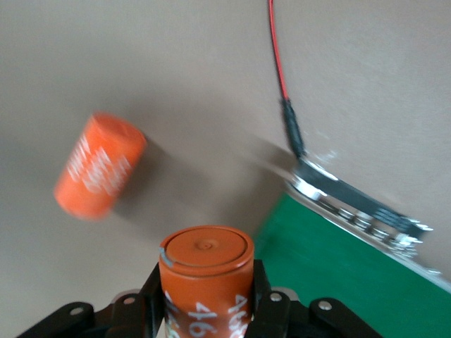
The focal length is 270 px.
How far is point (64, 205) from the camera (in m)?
0.227
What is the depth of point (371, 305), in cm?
19.6
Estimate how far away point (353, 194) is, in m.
0.186
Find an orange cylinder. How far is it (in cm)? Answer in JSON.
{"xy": [206, 262], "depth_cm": 11.9}
